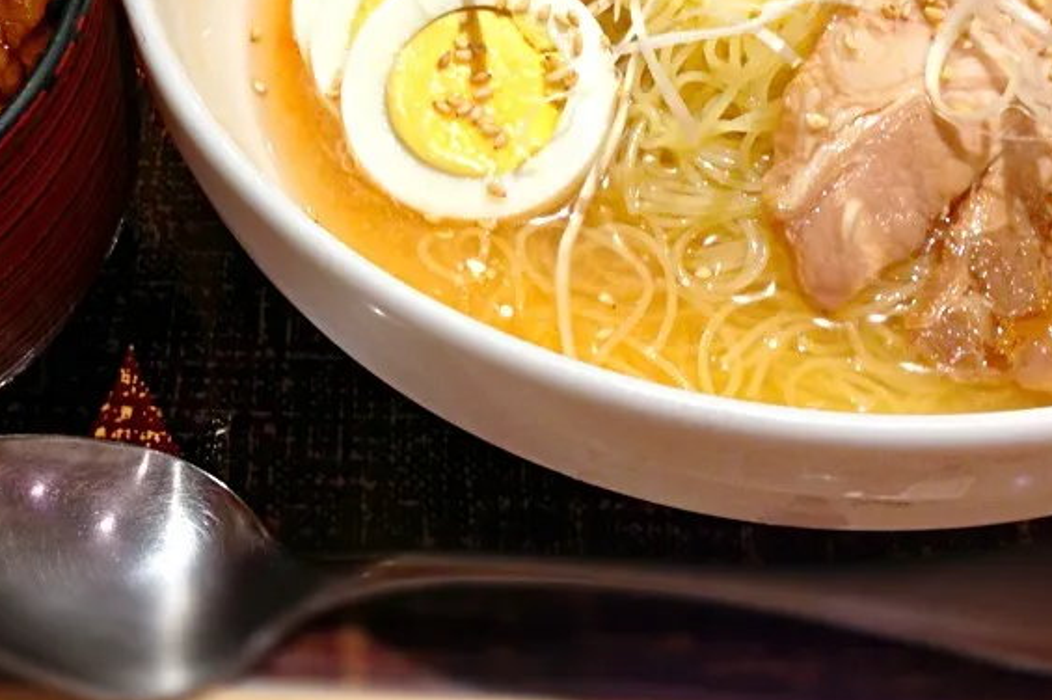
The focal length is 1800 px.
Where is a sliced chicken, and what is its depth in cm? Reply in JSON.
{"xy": [885, 125], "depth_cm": 26.1}
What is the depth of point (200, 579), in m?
0.231
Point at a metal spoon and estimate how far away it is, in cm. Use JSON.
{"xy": [229, 585], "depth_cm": 23.1}
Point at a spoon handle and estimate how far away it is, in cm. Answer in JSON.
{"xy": [913, 600], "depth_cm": 22.4}
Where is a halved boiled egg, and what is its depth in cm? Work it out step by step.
Pixel: (477, 90)
Endpoints: (343, 123), (611, 60)
Apparent size = sqrt((611 - 343)**2 + (123 - 60)**2) = 275 px
Real size ~ 4.3 cm
Depth = focal length * real size / apparent size = 1800 * 4.3 / 275 = 28.1 cm
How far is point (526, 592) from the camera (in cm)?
23.0
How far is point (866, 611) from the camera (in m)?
0.223
